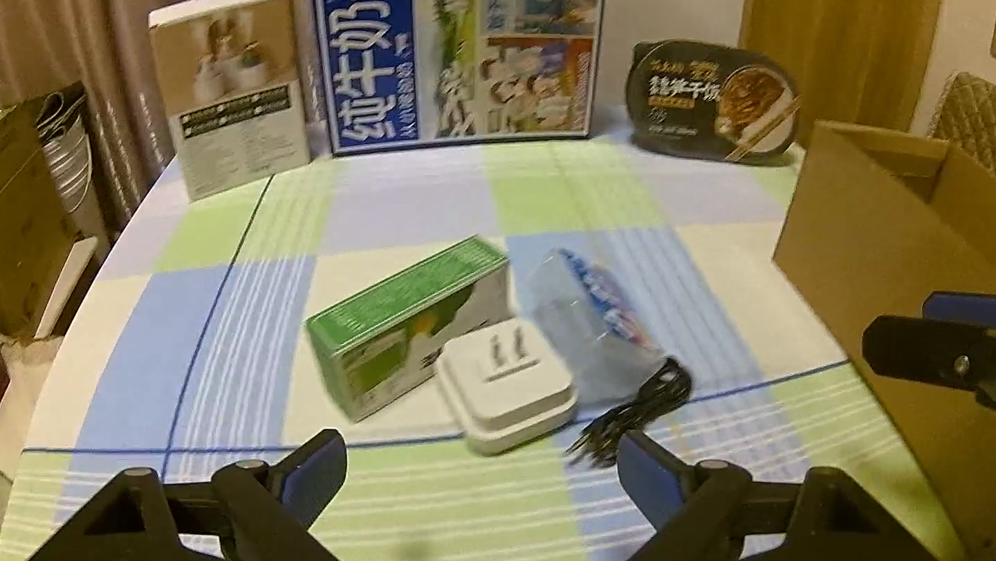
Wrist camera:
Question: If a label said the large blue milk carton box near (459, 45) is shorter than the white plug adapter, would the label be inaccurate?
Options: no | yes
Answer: yes

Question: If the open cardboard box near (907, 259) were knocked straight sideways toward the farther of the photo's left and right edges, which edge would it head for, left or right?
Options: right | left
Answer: left

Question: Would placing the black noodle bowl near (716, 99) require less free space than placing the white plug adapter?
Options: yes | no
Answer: no

